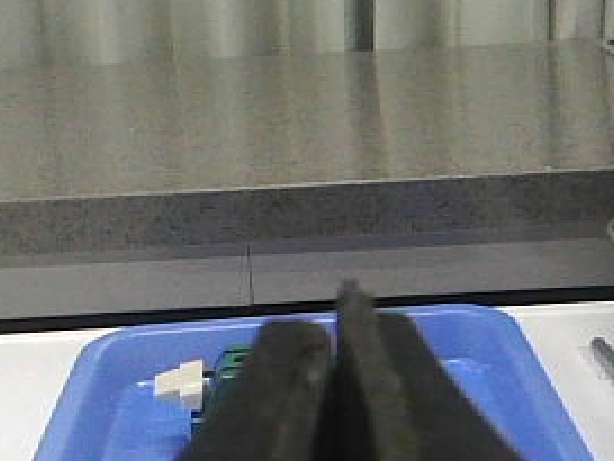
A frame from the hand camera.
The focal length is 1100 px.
Operator: How far does the camera sit from the spot at (574, 192)? Tell me briefly.
Robot: I'd estimate 74.1 centimeters.
Operator: What's the straight distance from the spot at (574, 192) over to the spot at (570, 259)? Tell me briefly.
Robot: About 5.0 centimeters, straight-line.
Operator: Check the photo: how much farther is the spot at (491, 282) than the spot at (534, 396)? Tell me briefly.
Robot: Just about 19.5 centimeters.
Operator: Which is closest to the camera between the spot at (82, 376) and the spot at (210, 455)? Tell me briefly.
Robot: The nearer one is the spot at (210, 455).
Operator: Would you say the spot at (511, 356) lies more than 32 centimeters from where the camera is?
Robot: Yes
